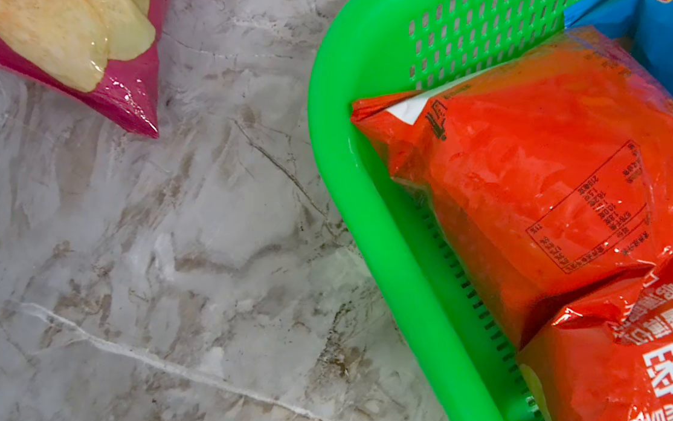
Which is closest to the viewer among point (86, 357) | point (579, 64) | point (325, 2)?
point (579, 64)

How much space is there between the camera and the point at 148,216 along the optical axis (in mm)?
275

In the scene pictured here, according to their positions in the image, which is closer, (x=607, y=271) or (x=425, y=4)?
(x=607, y=271)

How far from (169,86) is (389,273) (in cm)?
22.7

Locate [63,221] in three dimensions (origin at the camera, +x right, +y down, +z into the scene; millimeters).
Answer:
(-181, 9, 280)

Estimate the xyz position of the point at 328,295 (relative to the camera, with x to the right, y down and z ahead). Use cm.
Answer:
(-0.5, 5.1, 24.8)

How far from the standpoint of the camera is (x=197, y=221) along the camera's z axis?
271 mm

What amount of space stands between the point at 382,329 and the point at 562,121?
139 millimetres

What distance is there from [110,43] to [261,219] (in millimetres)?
122

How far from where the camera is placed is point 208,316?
0.251 metres

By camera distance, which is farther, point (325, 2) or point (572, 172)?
point (325, 2)

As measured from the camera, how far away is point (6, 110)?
310mm

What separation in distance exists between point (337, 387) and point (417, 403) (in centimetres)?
4.8

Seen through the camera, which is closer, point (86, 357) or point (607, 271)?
point (607, 271)

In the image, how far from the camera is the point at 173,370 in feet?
0.797

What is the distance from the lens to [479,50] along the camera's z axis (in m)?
0.233

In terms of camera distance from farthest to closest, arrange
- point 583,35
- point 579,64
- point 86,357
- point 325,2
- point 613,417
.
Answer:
point 325,2, point 86,357, point 583,35, point 579,64, point 613,417

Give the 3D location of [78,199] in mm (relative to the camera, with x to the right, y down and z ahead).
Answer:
(-172, -5, 284)

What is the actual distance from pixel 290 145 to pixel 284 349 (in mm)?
125

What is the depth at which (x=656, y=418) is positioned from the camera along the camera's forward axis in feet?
0.446

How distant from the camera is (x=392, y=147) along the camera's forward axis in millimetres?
183

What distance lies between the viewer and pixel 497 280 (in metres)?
0.178
